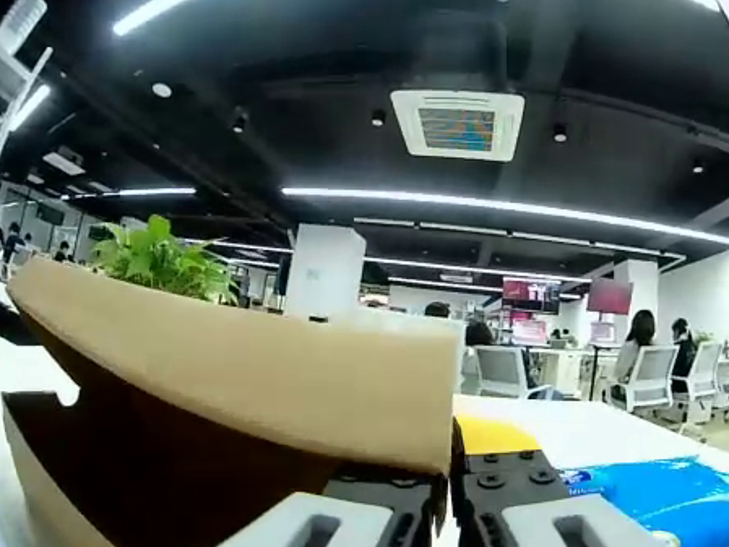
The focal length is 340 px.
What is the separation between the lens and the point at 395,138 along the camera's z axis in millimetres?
3020

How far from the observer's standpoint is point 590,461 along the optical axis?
1.268ft

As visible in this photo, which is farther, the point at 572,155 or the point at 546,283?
the point at 546,283

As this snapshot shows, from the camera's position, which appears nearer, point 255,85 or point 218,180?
point 255,85

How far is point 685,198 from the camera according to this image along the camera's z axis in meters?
2.552

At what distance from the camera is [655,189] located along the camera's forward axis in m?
2.623

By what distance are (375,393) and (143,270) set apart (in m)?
0.705

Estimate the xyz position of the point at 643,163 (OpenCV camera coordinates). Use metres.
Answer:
(2.596, -1.060, 2.308)

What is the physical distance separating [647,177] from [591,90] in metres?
1.476

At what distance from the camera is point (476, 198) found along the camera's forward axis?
375.8cm

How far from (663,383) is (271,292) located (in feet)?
17.523

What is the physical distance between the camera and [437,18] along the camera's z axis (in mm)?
1656

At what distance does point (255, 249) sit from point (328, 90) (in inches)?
139.87

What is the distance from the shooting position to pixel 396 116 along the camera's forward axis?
2.679 meters

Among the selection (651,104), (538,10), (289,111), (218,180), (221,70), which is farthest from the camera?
(218,180)

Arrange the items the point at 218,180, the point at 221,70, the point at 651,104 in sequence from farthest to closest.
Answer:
the point at 218,180, the point at 221,70, the point at 651,104

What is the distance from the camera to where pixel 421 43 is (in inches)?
74.14

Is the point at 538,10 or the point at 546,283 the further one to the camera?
the point at 546,283

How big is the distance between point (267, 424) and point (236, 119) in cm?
355.1

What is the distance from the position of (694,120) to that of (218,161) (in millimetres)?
5038

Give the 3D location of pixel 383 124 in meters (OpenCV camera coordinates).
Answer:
(0.136, -1.323, 2.833)

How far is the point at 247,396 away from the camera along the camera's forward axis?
0.272 feet

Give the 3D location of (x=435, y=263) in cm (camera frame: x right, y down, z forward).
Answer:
(103.0, -14.0, 485.4)
